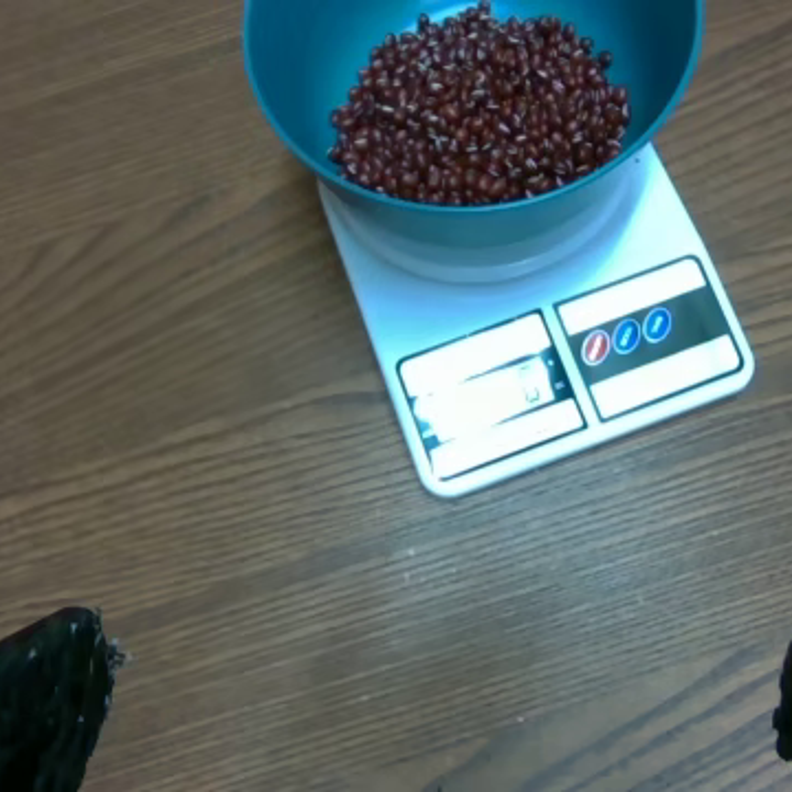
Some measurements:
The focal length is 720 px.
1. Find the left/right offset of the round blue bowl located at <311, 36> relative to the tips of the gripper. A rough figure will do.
The lateral offset of the round blue bowl located at <311, 36> from the gripper fingertips is 6 cm to the left.
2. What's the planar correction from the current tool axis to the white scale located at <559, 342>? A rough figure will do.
The in-plane displacement from the gripper axis to the white scale located at <559, 342> amounts to 4 cm to the right and 4 cm down.
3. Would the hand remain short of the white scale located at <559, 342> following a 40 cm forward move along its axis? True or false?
false
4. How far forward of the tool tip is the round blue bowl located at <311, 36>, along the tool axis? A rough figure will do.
The approach-axis offset between the TCP and the round blue bowl located at <311, 36> is 26 cm.
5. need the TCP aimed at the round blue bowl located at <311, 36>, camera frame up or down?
Seen from the hand camera, aiming at the round blue bowl located at <311, 36> calls for a shift up.
